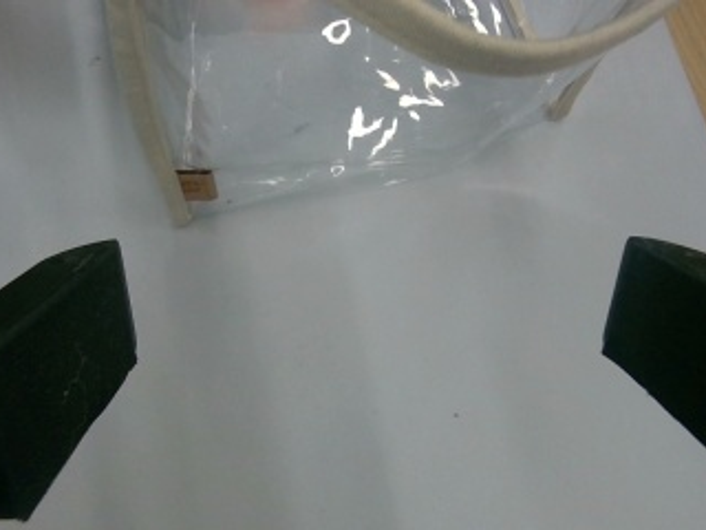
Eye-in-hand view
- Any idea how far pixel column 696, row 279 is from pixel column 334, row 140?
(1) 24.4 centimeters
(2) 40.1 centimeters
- 1
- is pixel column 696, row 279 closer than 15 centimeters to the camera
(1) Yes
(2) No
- 1
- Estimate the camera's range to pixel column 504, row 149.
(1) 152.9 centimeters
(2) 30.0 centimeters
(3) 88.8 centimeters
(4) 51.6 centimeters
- 2
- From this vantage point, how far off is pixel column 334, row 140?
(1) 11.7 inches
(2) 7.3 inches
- 1
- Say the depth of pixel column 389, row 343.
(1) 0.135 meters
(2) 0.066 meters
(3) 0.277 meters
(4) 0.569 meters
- 3
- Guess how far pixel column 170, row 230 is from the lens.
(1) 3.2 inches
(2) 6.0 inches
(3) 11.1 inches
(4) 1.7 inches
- 3
